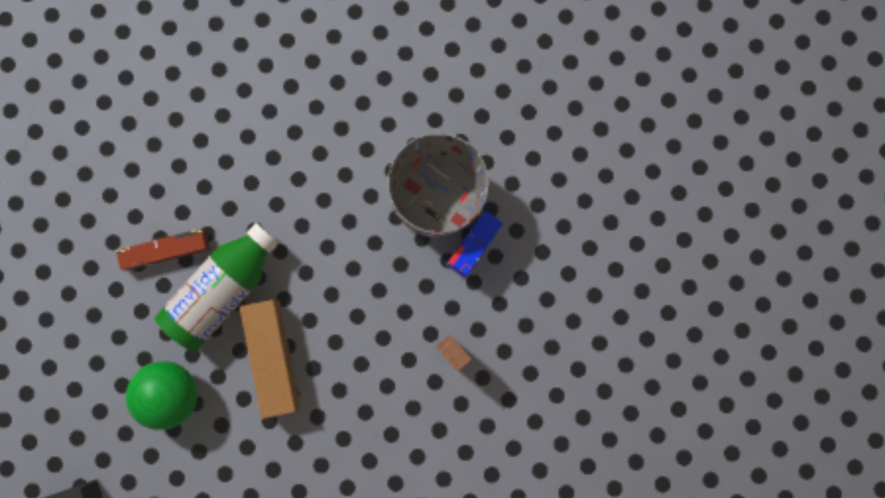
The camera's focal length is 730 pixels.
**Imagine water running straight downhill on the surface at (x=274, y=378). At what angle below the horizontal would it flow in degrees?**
0°.

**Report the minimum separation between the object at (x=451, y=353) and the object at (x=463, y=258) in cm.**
6.1 centimeters.

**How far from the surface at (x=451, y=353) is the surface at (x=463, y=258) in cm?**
9.3 centimeters.

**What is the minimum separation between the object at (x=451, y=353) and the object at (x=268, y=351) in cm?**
14.7 centimeters.

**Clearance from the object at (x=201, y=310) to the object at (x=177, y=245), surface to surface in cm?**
1.2 centimeters.

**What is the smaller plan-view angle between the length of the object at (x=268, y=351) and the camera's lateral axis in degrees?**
78°.

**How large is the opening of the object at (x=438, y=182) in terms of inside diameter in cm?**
9.1 centimeters.

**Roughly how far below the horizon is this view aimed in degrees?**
85°.

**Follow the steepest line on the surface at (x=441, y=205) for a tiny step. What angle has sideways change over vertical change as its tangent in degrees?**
90°.

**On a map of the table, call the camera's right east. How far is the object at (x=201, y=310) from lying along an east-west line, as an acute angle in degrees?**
48°.

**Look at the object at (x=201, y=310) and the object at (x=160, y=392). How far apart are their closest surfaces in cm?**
1.8 centimeters.

